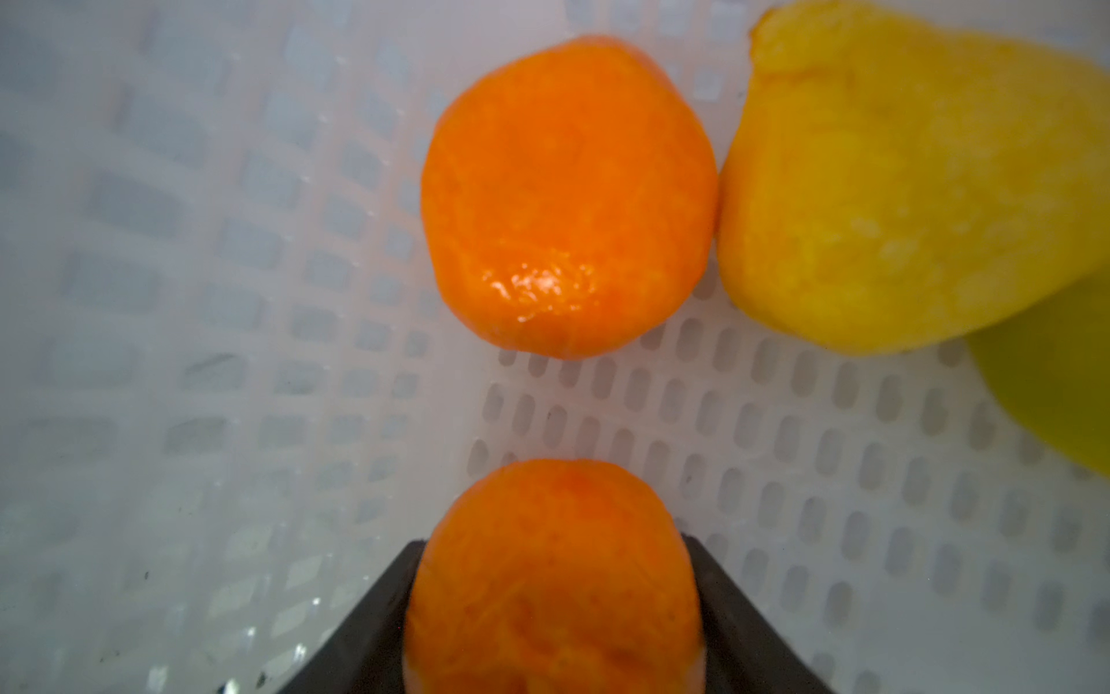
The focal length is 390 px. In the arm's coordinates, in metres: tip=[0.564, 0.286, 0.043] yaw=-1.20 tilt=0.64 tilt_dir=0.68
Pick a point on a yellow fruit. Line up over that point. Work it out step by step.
Yellow fruit: pixel (889, 192)
Going straight down, the gripper lands at: (544, 558)
Gap right in the image ≈ 0.057 m
Gap up in the image ≈ 0.061 m
Image right, in the arm's axes = (cos(yaw), sin(yaw)) = (cos(-1.20), sin(-1.20)) = (0.362, -0.932)
Image up, in the arm's axes = (-sin(yaw), cos(yaw)) = (0.932, 0.362)
Move = gap right × image right + gap up × image up = 0.057 × (0.362, -0.932) + 0.061 × (0.932, 0.362) = (0.077, -0.031) m
New position = tip + move = (0.564, 0.286) + (0.077, -0.031) = (0.641, 0.255) m
Distance to move = √(0.077² + (-0.031)²) = 0.083 m
Lined up already (within 0.02 m)? 0.083 ≥ 0.02, so no
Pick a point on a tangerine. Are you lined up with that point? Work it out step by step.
Tangerine: pixel (552, 600)
Going straight down, the gripper lands at: (544, 558)
Gap right in the image ≈ 0.009 m
Gap up in the image ≈ 0.006 m (as if seen from straight overhead; perspective puts the point's pixel below the landing spot)
Image right, in the arm's axes = (cos(yaw), sin(yaw)) = (cos(-1.20), sin(-1.20)) = (0.362, -0.932)
Image up, in the arm's axes = (-sin(yaw), cos(yaw)) = (0.932, 0.362)
Move = gap right × image right + gap up × image up = 0.009 × (0.362, -0.932) + 0.006 × (0.932, 0.362) = (0.009, -0.006) m
New position = tip + move = (0.564, 0.286) + (0.009, -0.006) = (0.573, 0.280) m
Distance to move = √(0.009² + (-0.006)²) = 0.011 m
Lined up (within 0.02 m)? 0.011 < 0.02, so yes
